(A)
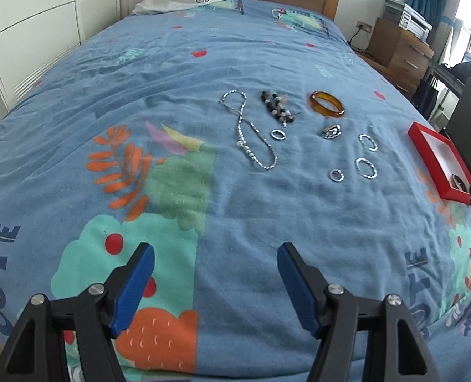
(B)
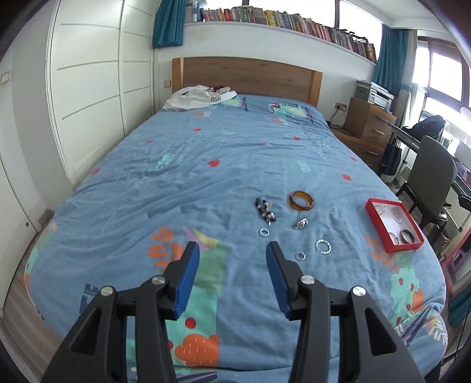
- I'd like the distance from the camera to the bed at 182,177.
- 0.546 meters or so.
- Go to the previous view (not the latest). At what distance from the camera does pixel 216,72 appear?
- 0.386 meters from the camera.
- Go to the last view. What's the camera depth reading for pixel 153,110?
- 1.798 meters, roughly.
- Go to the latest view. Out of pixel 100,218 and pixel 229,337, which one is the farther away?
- I'd go with pixel 100,218.
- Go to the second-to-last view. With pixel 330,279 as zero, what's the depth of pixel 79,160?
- Depth difference is 0.042 meters.
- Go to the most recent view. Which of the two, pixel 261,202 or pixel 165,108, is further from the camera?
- Pixel 165,108.
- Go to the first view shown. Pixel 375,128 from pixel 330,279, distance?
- About 0.337 meters apart.
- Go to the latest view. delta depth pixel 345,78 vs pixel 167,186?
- Just about 0.921 meters.
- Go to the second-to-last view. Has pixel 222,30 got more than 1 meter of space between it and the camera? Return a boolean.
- false
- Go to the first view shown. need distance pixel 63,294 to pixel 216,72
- It comes to 0.434 meters.
